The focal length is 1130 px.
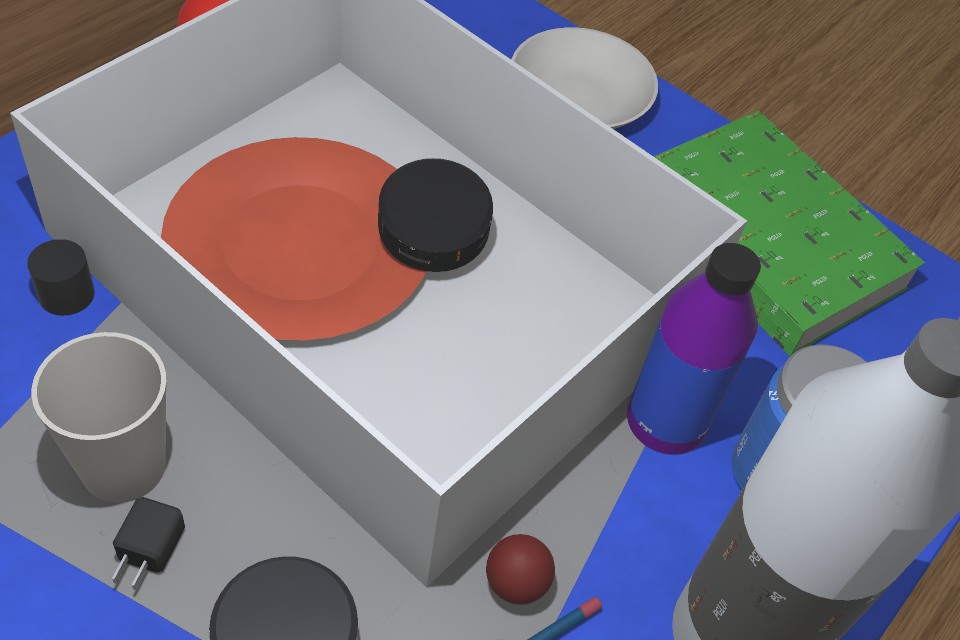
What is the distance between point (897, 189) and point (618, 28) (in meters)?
0.70

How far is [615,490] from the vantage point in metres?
0.77

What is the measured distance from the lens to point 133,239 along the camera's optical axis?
729mm

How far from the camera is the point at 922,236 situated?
2233mm

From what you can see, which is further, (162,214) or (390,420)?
(162,214)

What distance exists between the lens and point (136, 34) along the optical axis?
1119mm

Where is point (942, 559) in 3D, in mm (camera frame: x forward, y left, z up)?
(1801, -734, -380)

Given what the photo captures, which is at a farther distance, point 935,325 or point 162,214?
point 162,214

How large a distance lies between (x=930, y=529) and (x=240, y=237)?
54.2 centimetres

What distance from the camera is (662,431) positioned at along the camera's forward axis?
2.531 ft

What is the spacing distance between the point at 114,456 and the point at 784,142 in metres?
0.59

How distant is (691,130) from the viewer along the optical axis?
39.22 inches

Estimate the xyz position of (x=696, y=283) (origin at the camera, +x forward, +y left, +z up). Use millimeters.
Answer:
(693, -132, 22)

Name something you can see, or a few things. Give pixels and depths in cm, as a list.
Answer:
- can (434, 214): 83.0 cm
- plug (147, 537): 68.6 cm

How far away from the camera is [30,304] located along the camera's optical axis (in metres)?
0.81

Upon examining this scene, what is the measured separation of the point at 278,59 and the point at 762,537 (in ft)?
1.88

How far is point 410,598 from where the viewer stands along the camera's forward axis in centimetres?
70.7
